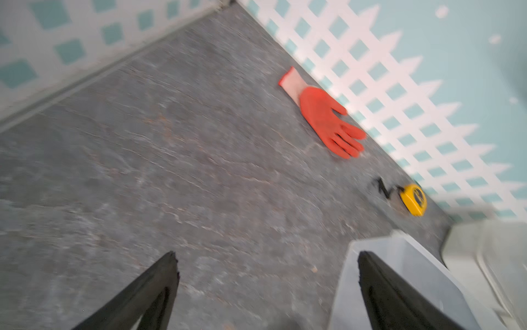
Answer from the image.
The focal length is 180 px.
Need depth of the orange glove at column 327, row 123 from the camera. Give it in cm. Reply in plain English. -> Close to 38.2 centimeters.
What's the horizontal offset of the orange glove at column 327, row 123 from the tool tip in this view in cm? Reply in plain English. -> 12.8 centimeters to the right.
